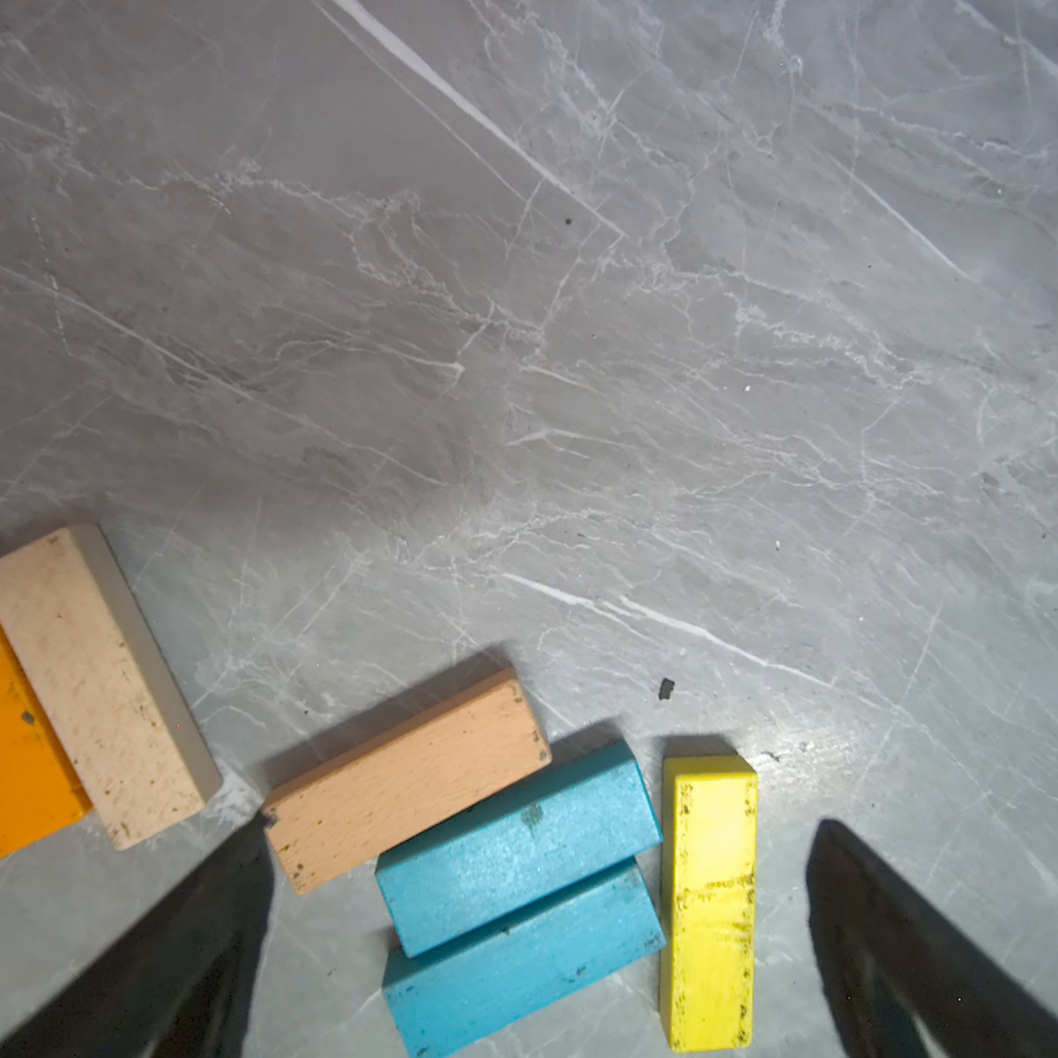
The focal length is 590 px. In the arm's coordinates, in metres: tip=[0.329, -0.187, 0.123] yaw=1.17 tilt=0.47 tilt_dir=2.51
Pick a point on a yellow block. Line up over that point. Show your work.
Yellow block: at (707, 784)
Spot straight below the gripper: (512, 687)
Gap right in the picture ≈ 0.064 m
Gap up in the picture ≈ -0.034 m
Picture right, in the arm's axes = (cos(yaw), sin(yaw)) = (cos(1.17), sin(1.17)) = (0.390, 0.921)
Picture up, in the arm's axes = (-sin(yaw), cos(yaw)) = (-0.921, 0.390)
Move = gap right * picture right + gap up * picture up = 0.064 * (0.390, 0.921) + (-0.034) * (-0.921, 0.390) = (0.056, 0.046) m
Target = tip + move = (0.329, -0.187) + (0.056, 0.046) = (0.385, -0.141) m
Length of the move = sqrt(0.056^2 + 0.046^2) = 0.072 m
Lined up before the move (within 0.02 m)? 0.072 >= 0.02, so no
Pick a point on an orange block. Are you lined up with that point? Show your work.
Orange block: at (13, 777)
Spot straight below the gripper: (512, 687)
Gap right in the picture ≈ -0.147 m
Gap up in the picture ≈ -0.020 m
Picture right, in the arm's axes = (cos(yaw), sin(yaw)) = (cos(1.17), sin(1.17)) = (0.390, 0.921)
Picture up, in the arm's axes = (-sin(yaw), cos(yaw)) = (-0.921, 0.390)
Move = gap right * picture right + gap up * picture up = -0.147 * (0.390, 0.921) + (-0.020) * (-0.921, 0.390) = (-0.039, -0.143) m
Target = tip + move = (0.329, -0.187) + (-0.039, -0.143) = (0.290, -0.330) m
Length of the move = sqrt((-0.039)^2 + (-0.143)^2) = 0.148 m
Lined up (within 0.02 m)? 0.148 >= 0.02, so no
